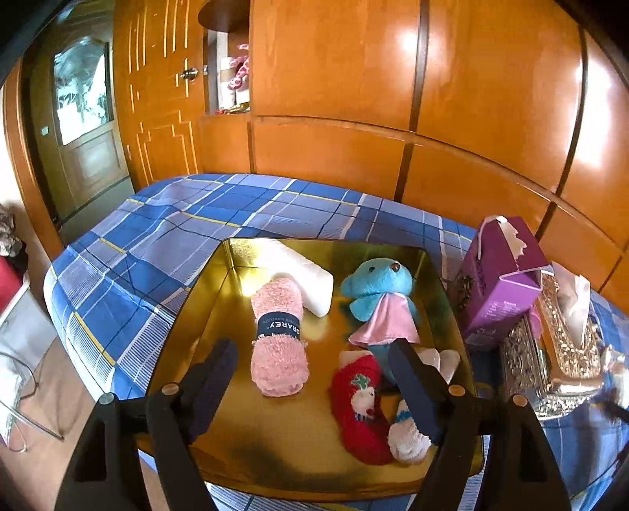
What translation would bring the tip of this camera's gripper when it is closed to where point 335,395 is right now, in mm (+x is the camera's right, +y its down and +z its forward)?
(20, 72, 63)

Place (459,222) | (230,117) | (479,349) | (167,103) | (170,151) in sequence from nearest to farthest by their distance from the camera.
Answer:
(479,349) → (459,222) → (230,117) → (167,103) → (170,151)

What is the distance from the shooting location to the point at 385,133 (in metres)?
0.431

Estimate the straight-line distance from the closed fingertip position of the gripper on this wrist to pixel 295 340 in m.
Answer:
0.089

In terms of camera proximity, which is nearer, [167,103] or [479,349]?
[479,349]

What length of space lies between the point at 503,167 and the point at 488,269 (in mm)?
356

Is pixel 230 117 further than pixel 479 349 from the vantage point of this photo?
Yes

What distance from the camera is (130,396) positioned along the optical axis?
0.613ft

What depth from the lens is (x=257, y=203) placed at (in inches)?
18.80

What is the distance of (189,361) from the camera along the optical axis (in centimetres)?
22.6

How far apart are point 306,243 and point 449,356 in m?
0.216

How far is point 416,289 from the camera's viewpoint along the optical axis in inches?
12.12

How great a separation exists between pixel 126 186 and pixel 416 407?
11.244ft

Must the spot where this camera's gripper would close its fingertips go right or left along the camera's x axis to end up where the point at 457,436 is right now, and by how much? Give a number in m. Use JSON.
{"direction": "right", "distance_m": 0.042}

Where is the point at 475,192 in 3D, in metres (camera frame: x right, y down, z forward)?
(0.357, -0.180, 0.420)

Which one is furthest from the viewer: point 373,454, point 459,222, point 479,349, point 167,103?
point 167,103

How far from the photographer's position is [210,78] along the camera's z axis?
805 mm

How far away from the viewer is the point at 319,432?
186 mm

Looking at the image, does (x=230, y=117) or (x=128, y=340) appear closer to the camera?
(x=128, y=340)

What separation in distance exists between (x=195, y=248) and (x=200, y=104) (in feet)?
3.296

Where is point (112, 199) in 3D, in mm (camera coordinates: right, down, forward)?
(-2382, -885, 2027)

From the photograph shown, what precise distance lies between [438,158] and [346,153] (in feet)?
0.672

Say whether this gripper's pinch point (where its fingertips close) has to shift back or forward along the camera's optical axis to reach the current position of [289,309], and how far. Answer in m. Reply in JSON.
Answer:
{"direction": "forward", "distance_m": 0.107}

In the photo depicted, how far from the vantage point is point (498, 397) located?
18.4 centimetres

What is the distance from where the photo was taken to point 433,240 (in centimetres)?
40.0

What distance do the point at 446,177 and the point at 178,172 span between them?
1.381m

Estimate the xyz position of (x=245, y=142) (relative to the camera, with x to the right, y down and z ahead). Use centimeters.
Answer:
(-17.9, -35.2, 56.1)
